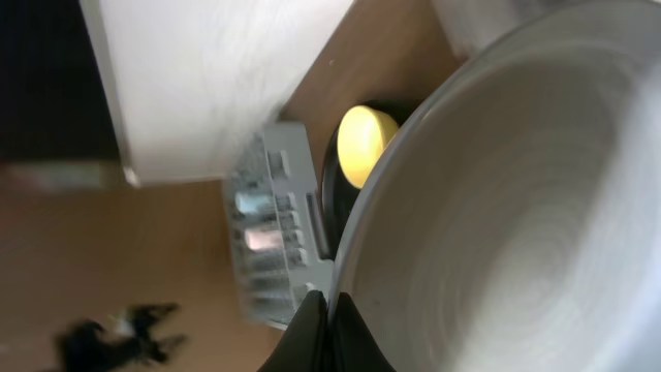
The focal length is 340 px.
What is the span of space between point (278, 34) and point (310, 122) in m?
0.211

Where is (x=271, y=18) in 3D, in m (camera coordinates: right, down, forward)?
(-0.093, -0.276, 0.552)

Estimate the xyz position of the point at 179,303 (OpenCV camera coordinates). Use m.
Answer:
(-0.483, 0.386, 1.086)

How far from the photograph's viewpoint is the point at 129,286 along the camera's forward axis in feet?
3.437

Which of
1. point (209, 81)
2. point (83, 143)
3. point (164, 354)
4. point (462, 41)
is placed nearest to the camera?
point (462, 41)

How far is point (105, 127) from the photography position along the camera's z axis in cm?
79.7

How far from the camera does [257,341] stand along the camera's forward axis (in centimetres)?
112.9

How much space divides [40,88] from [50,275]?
639 millimetres

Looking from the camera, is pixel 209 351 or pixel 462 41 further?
pixel 209 351

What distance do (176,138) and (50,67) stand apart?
0.349m

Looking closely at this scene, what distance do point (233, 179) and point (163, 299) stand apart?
456 millimetres

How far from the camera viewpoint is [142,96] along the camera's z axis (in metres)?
0.685

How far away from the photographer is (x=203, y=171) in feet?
3.957

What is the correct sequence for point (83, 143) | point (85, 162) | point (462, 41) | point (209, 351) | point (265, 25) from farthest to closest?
point (209, 351) → point (85, 162) → point (83, 143) → point (265, 25) → point (462, 41)

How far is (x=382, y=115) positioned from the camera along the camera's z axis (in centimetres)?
48.3

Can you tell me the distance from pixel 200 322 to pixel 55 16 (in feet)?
3.025

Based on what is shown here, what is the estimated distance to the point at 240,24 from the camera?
21.64 inches

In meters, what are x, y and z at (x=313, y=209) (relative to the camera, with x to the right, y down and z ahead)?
(-0.030, 0.053, 0.730)

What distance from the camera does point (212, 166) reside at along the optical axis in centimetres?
119.0

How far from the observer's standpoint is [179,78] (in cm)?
65.4

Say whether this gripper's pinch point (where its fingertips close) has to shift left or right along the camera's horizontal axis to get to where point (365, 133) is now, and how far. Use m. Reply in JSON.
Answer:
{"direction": "right", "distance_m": 0.058}

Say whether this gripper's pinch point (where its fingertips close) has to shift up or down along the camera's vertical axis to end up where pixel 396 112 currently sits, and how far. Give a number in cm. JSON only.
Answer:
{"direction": "up", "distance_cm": 14.2}

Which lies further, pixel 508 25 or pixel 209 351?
pixel 209 351

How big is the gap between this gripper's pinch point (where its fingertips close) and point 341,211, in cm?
57.4

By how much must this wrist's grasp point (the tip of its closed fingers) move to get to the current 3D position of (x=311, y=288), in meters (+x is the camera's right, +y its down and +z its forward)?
(-0.032, 0.175, 0.582)

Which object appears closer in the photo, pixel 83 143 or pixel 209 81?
pixel 209 81

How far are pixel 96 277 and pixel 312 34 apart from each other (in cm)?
97.3
